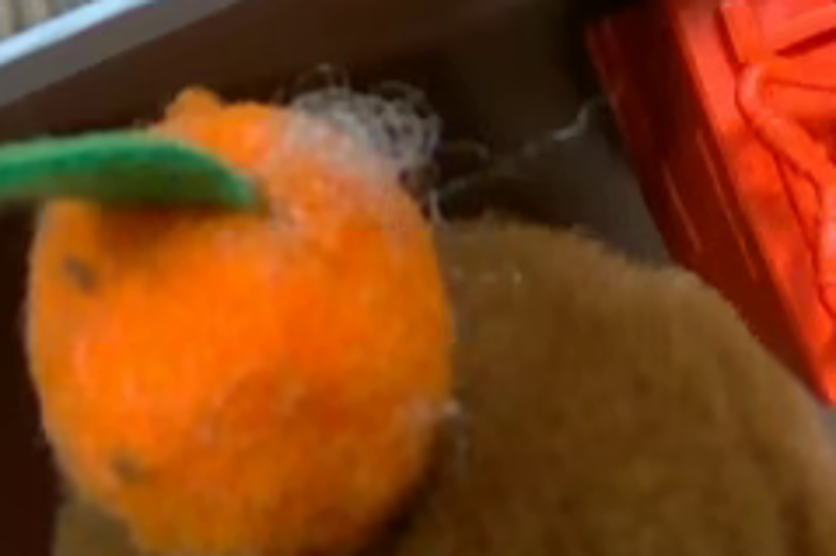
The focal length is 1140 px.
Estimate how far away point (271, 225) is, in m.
0.069
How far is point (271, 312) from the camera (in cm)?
6.8
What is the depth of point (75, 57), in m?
0.090
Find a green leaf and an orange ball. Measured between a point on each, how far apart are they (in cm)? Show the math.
Green leaf: at (124, 166), depth ≈ 6.6 cm
Orange ball: at (239, 333), depth ≈ 6.7 cm
Offset in the image plane ≈ 1.2 cm
Depth offset = 6.7 - 6.6 = 0.1 cm
Straight-line distance = √(offset in the image plane² + depth offset²) = √(1.2² + 0.1²) = 1.2 cm
